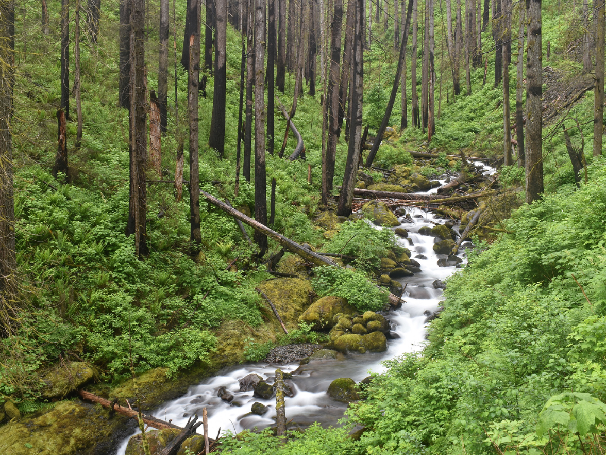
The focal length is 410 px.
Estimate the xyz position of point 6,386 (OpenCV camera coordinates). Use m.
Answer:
(-4.52, 2.42, 6.13)

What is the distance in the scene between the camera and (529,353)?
14.7 feet

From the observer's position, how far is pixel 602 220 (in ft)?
21.1

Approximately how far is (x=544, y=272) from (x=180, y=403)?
22.1 feet

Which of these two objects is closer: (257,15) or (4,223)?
(4,223)

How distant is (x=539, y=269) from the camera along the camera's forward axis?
23.6 feet

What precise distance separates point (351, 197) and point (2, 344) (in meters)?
12.8

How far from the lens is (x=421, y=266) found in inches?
563

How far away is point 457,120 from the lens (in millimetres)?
29664

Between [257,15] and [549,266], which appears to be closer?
[549,266]

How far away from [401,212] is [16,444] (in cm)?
1524

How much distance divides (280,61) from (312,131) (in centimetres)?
587

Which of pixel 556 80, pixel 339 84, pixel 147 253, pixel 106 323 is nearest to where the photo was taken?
pixel 106 323

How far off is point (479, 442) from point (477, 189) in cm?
1764

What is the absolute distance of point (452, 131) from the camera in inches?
1106

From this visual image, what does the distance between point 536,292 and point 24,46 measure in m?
12.7

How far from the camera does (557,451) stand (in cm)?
299

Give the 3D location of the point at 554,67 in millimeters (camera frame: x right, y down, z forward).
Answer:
(15846, -10056, 26388)

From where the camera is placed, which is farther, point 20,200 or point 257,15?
point 257,15

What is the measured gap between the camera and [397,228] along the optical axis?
16215 mm

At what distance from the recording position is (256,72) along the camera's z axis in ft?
41.0

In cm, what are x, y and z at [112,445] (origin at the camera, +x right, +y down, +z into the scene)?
(-288, 329, 613)

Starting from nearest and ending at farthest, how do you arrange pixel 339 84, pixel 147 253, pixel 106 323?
pixel 106 323 → pixel 147 253 → pixel 339 84
